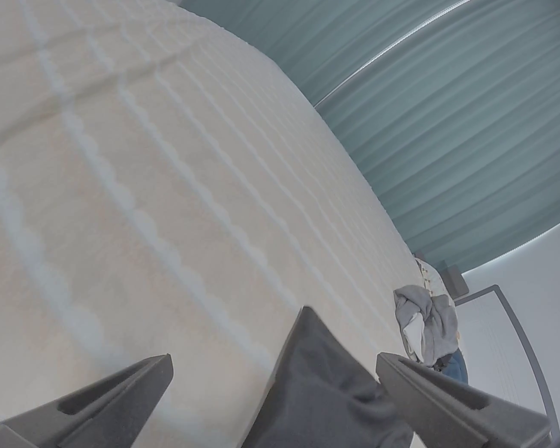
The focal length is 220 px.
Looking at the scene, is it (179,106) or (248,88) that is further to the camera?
(248,88)

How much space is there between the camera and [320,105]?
58.11 inches

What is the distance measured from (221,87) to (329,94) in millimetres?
1293

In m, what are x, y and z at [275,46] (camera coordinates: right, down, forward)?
(-0.023, -1.302, 1.410)

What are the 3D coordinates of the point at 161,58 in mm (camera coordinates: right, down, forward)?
(-182, -265, 282)

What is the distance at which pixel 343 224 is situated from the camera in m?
0.491

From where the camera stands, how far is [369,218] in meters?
0.766

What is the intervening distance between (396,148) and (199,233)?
5.194 feet

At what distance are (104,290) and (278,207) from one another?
23.7 cm

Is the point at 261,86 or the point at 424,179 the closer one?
the point at 261,86

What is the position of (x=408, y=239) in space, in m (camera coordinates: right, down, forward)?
(1.001, 0.101, 1.587)

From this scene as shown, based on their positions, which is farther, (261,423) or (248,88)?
(248,88)

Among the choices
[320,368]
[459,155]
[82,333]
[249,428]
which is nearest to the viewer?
[82,333]

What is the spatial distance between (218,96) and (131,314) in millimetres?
375

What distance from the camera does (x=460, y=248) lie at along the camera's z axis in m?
1.447

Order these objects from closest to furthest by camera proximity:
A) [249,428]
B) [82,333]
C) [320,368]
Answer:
1. [82,333]
2. [249,428]
3. [320,368]

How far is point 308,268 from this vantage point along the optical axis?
0.952ft

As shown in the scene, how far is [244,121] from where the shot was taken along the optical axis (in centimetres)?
38.3

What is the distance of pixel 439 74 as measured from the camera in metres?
1.111

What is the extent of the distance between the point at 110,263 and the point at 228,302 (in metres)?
0.095

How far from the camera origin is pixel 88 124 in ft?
0.495

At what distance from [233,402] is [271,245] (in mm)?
166

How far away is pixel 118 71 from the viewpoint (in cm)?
20.4
